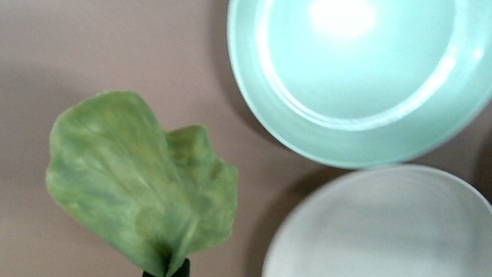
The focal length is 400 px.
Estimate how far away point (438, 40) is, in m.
0.28
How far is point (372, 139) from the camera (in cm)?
29.2
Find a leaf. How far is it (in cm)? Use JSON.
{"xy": [151, 189], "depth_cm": 14.1}
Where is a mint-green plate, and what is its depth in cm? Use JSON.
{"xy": [371, 13], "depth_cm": 27.4}
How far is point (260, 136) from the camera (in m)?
0.31
